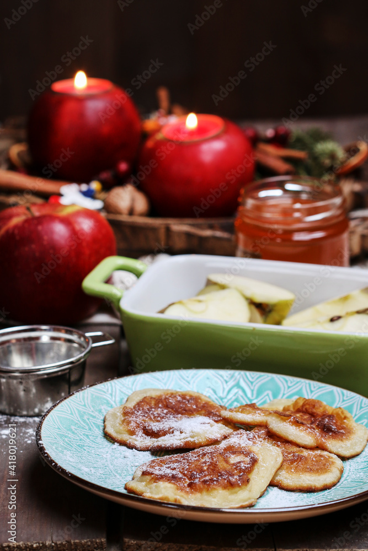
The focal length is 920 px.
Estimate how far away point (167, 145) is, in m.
0.71
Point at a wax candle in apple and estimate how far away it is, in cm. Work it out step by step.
Position in the image: (196, 167)
Edges: (140, 185), (251, 147)
Size in pixels = sqrt((251 - 140)^2 + (185 - 147)^2) = 117 px
Physical size ≈ 9.1 cm
Distance from the camera = focal length * physical size / size in pixels = 920 * 9.1 / 117 = 71.6 cm
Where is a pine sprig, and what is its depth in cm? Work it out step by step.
Position in the image: (316, 152)
Edges: (293, 132), (336, 168)
Size in pixels = sqrt((336 - 293)^2 + (168 - 132)^2) = 56 px
Physical size ≈ 4.8 cm
Distance from the camera = focal length * physical size / size in pixels = 920 * 4.8 / 56 = 78.9 cm
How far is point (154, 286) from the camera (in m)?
0.59
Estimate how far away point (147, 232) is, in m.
0.69
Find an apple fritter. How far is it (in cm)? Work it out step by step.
Position in the image: (210, 475)
Edges: (125, 487), (281, 464)
Size in pixels = sqrt((281 - 125)^2 + (487 - 464)^2) = 158 px
Physical size ≈ 7.6 cm
Distance from the camera = focal length * physical size / size in pixels = 920 * 7.6 / 158 = 44.3 cm
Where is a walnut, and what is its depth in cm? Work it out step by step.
Position in the image: (127, 201)
Edges: (106, 198), (149, 204)
Size in pixels = sqrt((149 - 106)^2 + (204 - 198)^2) = 43 px
Physical size ≈ 3.3 cm
Distance from the camera = focal length * physical size / size in pixels = 920 * 3.3 / 43 = 70.6 cm
